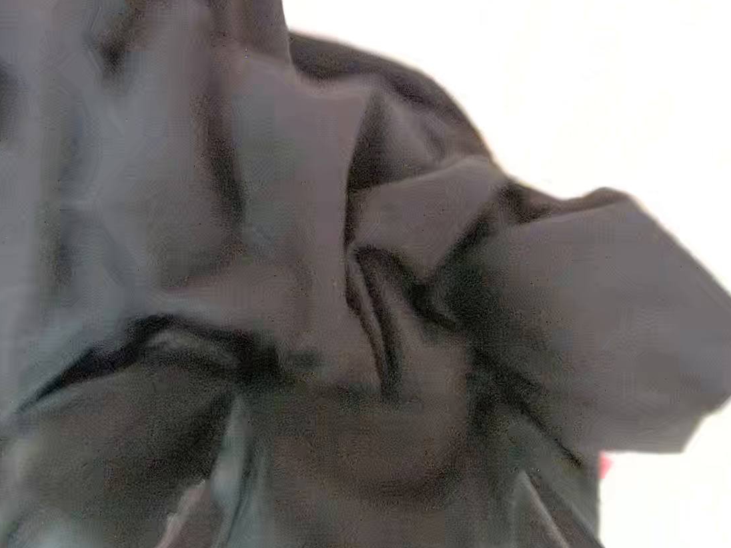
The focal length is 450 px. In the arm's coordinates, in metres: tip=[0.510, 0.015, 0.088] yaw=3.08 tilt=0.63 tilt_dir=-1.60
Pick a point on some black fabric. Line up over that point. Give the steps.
Black fabric: pixel (215, 264)
Going straight down, the gripper lands at: (366, 430)
Error right in the picture ≈ -0.030 m
Error up in the picture ≈ 0.047 m
Picture right, in the arm's axes = (cos(yaw), sin(yaw)) = (cos(3.08), sin(3.08)) = (-0.998, 0.062)
Picture up, in the arm's axes = (-sin(yaw), cos(yaw)) = (-0.062, -0.998)
Move = error right * picture right + error up * picture up = -0.030 * (-0.998, 0.062) + 0.047 * (-0.062, -0.998) = (0.027, -0.049) m
Goal = tip + move = (0.510, 0.015) + (0.027, -0.049) = (0.537, -0.034) m
Distance to move = sqrt(0.027^2 + (-0.049)^2) = 0.056 m
Lined up already (within 0.02 m)? 0.056 >= 0.02, so no
